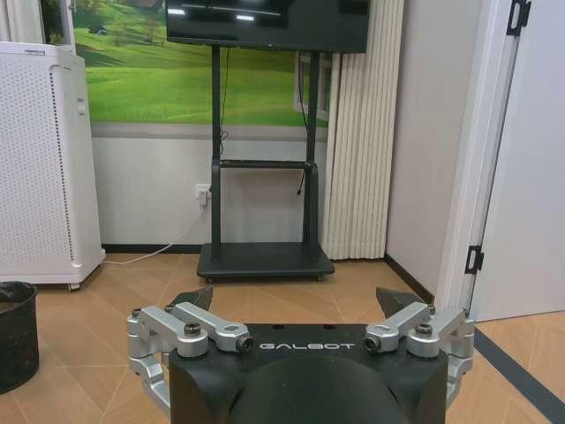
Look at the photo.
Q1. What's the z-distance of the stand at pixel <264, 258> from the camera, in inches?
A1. Around 73.3 in

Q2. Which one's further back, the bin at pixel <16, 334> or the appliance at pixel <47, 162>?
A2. The appliance

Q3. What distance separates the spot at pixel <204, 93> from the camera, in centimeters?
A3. Around 188.7 cm

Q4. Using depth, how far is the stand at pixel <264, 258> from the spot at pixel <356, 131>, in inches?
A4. Around 33.6 in

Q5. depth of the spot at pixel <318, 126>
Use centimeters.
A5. Around 198.7 cm

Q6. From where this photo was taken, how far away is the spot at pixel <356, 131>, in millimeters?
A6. Around 1882 mm

